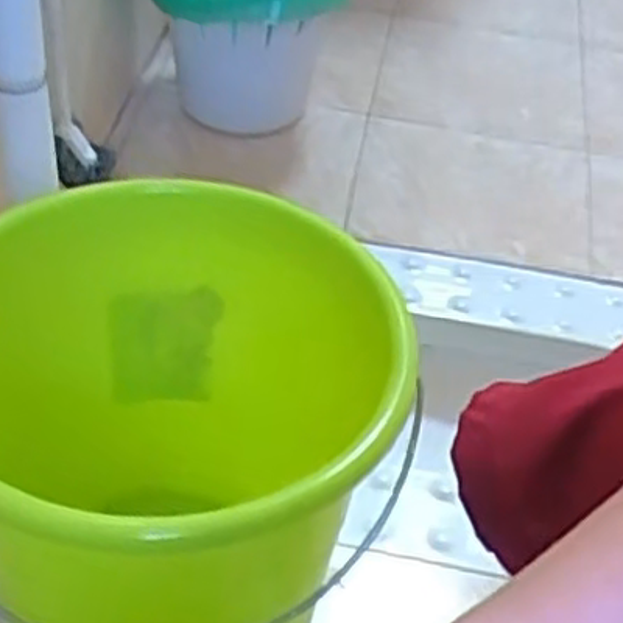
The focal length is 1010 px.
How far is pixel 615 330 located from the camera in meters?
1.12

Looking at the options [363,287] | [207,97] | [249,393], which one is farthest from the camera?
[207,97]

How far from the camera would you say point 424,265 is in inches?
46.50

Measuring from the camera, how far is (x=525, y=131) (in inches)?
54.16

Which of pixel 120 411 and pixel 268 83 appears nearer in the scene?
pixel 120 411

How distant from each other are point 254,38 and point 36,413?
48.9 cm

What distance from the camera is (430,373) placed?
1.13m

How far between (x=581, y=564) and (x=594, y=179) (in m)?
1.10

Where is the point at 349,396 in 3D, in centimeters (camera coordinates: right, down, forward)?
(3.2, 7.0, 83.9)

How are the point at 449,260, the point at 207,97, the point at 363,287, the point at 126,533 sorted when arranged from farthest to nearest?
the point at 207,97 → the point at 449,260 → the point at 363,287 → the point at 126,533

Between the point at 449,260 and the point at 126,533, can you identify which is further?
the point at 449,260

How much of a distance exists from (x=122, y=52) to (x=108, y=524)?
94.1 cm

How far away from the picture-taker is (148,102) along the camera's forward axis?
1243 mm

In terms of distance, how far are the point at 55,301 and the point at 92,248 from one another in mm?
66

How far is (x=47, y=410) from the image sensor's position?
2.862 ft

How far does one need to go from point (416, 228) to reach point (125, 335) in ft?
1.67

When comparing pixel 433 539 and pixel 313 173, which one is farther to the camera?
pixel 313 173

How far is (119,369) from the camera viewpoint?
851 mm

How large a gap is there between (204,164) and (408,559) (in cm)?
62.4

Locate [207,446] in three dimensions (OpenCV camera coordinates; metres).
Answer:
(-0.090, 0.118, 0.887)

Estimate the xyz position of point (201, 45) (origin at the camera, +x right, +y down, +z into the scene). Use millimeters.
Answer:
(-128, -309, 1181)

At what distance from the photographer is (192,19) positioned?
44.59 inches

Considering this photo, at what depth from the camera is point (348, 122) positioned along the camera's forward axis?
4.369 ft
